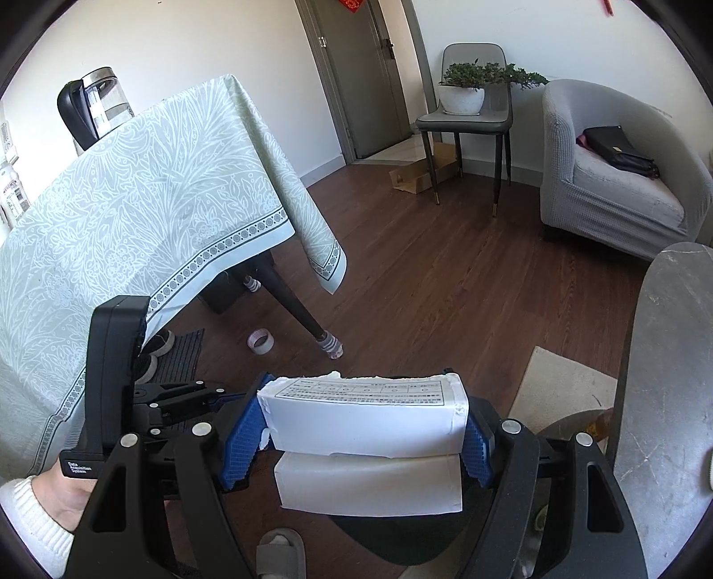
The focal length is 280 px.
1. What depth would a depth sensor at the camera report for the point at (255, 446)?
8.5 centimeters
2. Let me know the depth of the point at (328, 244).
46.4 centimeters
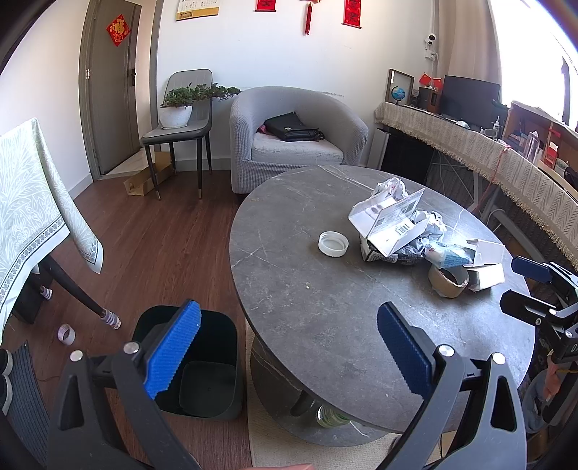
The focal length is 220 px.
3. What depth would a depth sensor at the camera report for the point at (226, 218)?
114.6 centimeters
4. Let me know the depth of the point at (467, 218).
33.9 centimeters
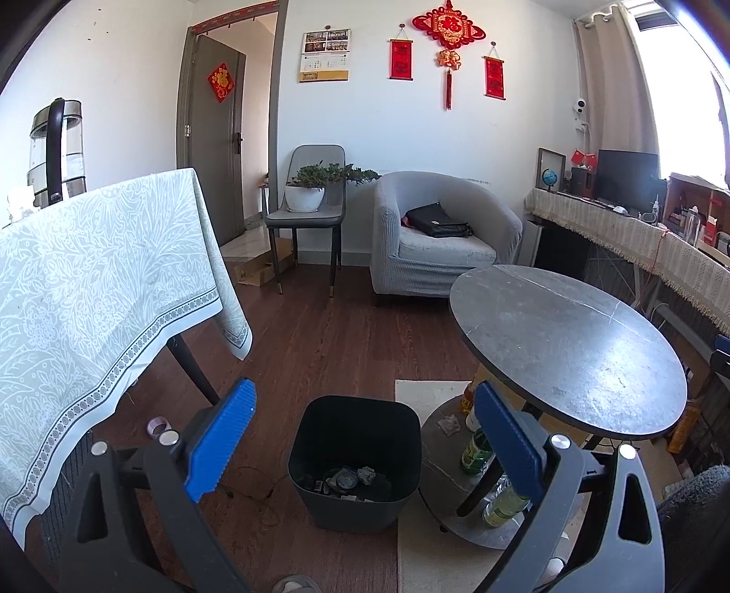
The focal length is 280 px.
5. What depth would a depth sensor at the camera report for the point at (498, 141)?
145.9 centimeters
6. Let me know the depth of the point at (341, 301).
147.4 centimeters
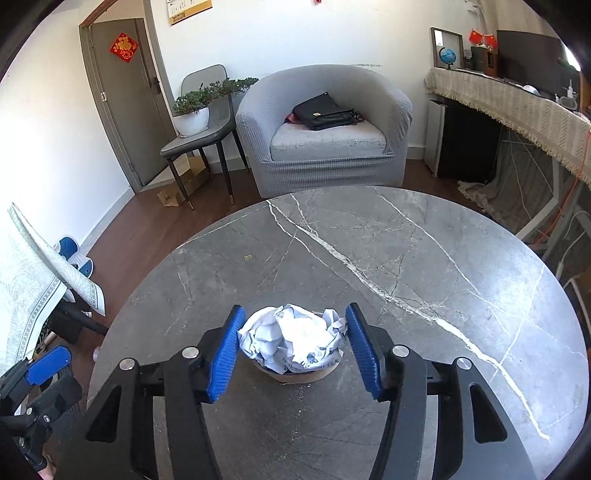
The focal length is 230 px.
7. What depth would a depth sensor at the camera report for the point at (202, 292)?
18.5 centimeters
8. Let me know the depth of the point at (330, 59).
98.4 centimeters
